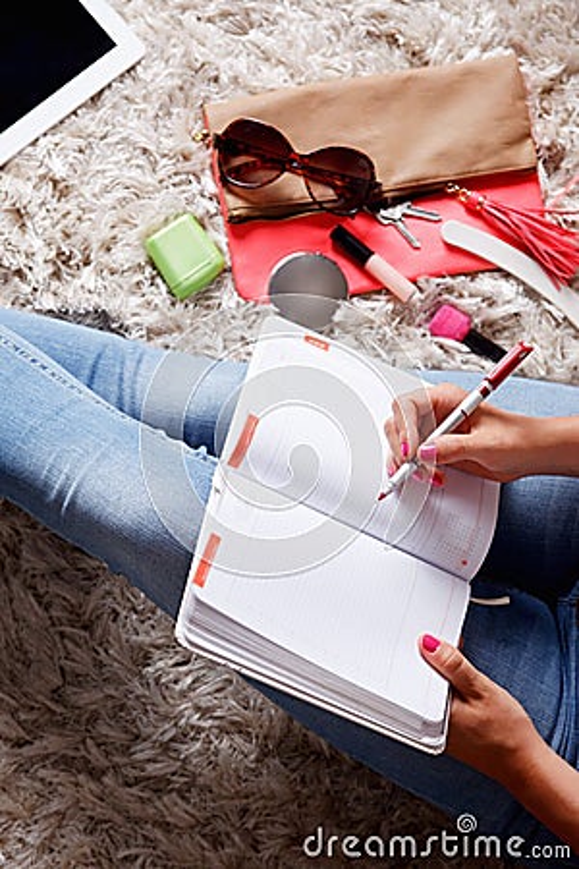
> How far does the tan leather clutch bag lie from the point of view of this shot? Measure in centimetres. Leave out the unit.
146
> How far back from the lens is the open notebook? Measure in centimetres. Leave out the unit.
120
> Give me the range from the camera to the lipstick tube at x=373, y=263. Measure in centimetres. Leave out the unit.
144
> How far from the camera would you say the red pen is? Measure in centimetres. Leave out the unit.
119
